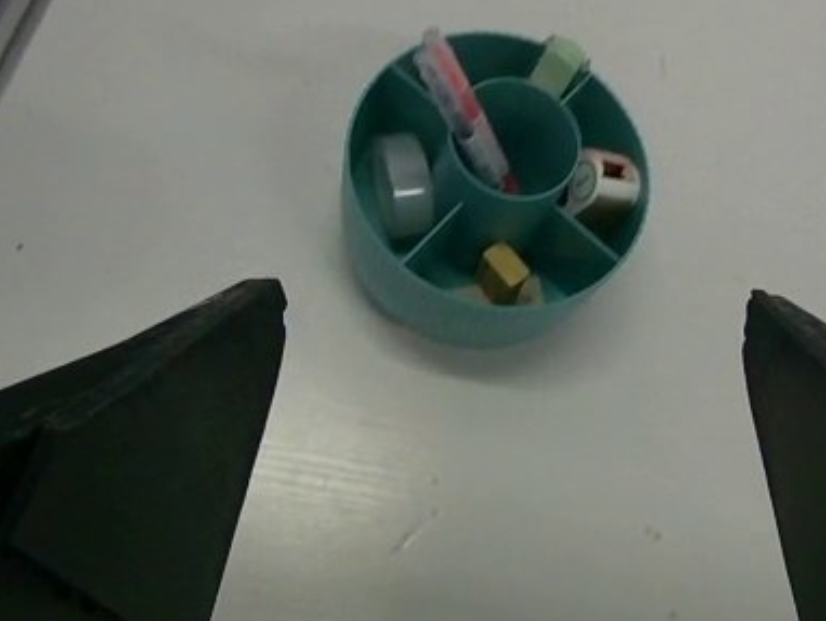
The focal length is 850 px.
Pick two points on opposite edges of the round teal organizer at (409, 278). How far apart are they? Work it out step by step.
Real size ≈ 15.8 cm
Edges: (495, 35), (495, 345)
Apparent size = 345 − 35 = 310 px
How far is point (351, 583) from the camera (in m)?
0.402
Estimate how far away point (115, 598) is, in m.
0.092
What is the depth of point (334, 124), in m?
0.495
